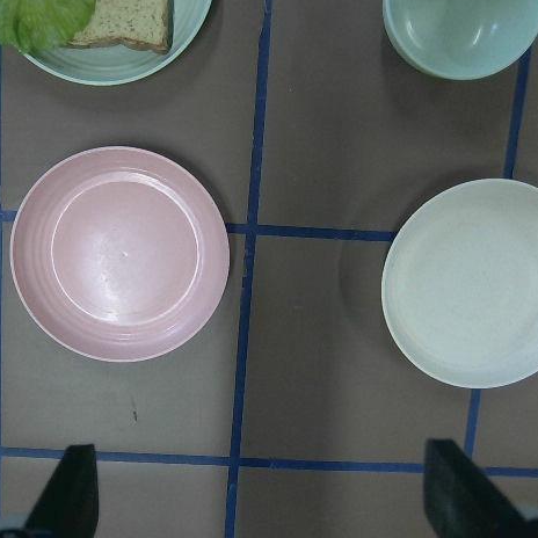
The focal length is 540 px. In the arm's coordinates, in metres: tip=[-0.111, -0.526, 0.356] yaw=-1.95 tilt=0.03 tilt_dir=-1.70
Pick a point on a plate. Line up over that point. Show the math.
Plate: at (484, 271)
Spot straight below the gripper: (219, 283)
Gap right in the picture: about 0.258 m
Gap up in the picture: about 0.004 m
Picture right, in the arm's axes = (cos(yaw), sin(yaw)) = (cos(-1.95), sin(-1.95)) = (-0.370, -0.929)
Picture up, in the arm's axes = (-sin(yaw), cos(yaw)) = (0.929, -0.370)
Move = gap right * picture right + gap up * picture up = 0.258 * (-0.370, -0.929) + 0.004 * (0.929, -0.370) = (-0.092, -0.241) m
Goal = tip + move = (-0.111, -0.526) + (-0.092, -0.241) = (-0.203, -0.767) m
Distance to move = sqrt((-0.092)^2 + (-0.241)^2) = 0.258 m
Lined up before the move (within 0.02 m)? 0.258 >= 0.02, so no
